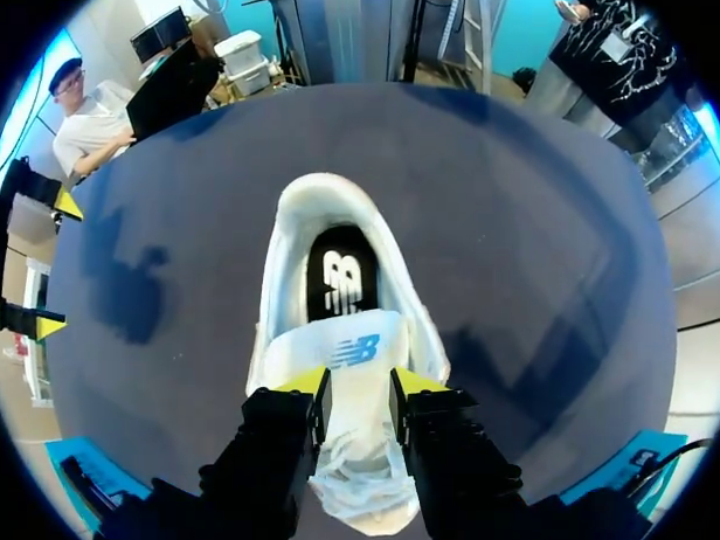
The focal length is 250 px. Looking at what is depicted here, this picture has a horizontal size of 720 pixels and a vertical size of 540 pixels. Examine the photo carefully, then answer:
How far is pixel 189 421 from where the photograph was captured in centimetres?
18.9

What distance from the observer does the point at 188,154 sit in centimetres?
28.5

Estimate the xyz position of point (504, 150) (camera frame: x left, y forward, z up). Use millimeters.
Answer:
(-199, 270, 167)

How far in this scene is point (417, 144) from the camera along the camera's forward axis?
0.27 metres

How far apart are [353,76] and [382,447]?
74.9 centimetres

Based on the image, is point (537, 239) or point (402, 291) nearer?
point (402, 291)

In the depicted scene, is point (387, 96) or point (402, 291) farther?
point (387, 96)

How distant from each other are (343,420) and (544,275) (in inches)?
10.01

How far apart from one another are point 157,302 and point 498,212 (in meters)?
0.42

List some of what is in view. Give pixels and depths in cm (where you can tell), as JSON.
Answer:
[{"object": "dark insole", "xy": [341, 281], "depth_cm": 18.5}, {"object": "tongue", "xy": [361, 355]}]

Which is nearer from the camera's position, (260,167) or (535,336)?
(535,336)

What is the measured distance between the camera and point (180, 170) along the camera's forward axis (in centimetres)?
27.8

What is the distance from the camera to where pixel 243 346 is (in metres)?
0.21

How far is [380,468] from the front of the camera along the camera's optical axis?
107 millimetres

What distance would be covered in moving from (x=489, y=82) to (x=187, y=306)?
197.7 centimetres

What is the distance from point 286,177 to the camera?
0.856 feet

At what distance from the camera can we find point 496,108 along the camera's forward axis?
297 mm

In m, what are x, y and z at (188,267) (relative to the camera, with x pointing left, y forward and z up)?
(0.198, 0.236, 0.004)
